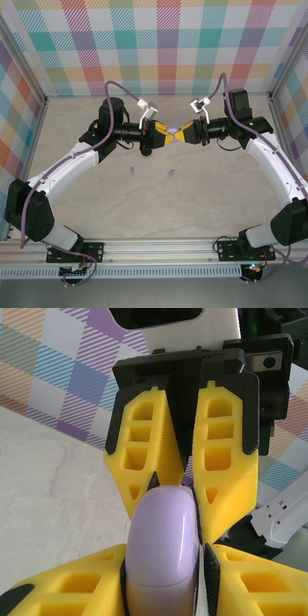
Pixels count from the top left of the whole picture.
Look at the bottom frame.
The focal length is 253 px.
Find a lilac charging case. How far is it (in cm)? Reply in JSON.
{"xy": [161, 545], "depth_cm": 6.7}
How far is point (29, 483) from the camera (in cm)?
47.8
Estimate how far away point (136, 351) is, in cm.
60.0
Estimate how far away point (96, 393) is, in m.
0.659
